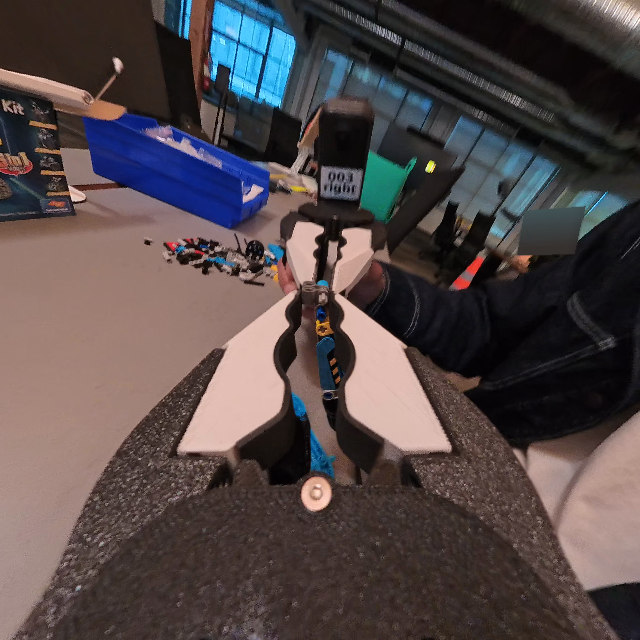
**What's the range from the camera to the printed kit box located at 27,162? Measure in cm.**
30.4

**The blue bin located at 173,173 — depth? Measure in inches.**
19.1

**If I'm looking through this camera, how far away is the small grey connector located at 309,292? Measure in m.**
0.146

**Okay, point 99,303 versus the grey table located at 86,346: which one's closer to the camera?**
grey table located at 86,346

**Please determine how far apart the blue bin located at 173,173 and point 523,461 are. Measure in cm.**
69.6

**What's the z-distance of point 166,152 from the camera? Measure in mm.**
465

